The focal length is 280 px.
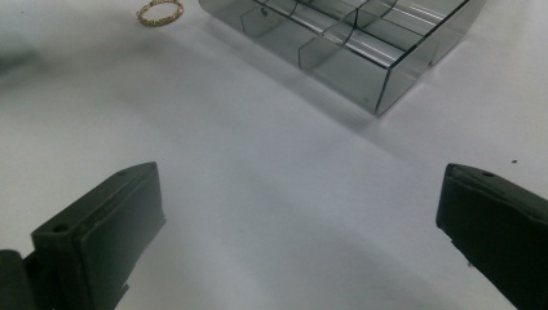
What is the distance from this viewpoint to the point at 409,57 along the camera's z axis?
14.5 cm

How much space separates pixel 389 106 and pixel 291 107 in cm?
6.3

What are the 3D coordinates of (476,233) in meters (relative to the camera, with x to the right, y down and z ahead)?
(0.056, 0.022, 0.077)

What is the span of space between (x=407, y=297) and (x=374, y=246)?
0.99 inches

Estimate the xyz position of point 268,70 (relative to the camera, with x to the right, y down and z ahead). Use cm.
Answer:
(-0.4, -6.2, 20.8)

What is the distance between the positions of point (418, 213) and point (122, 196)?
134 mm

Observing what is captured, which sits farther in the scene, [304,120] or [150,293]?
[304,120]

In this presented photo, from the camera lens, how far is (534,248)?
0.062 m

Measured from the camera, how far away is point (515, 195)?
2.68 inches

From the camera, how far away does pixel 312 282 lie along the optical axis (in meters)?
0.130

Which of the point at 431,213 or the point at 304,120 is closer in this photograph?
the point at 431,213

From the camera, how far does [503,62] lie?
0.191 metres

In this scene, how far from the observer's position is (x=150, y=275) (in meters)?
0.139

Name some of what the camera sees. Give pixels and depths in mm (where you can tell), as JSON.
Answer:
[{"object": "small gold ring", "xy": [159, 12]}, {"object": "box", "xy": [361, 71], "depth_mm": 151}]

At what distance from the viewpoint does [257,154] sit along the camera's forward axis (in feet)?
0.559

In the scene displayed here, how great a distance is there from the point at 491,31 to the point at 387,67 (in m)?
0.139

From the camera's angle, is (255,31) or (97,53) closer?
(255,31)

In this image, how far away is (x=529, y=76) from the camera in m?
0.182
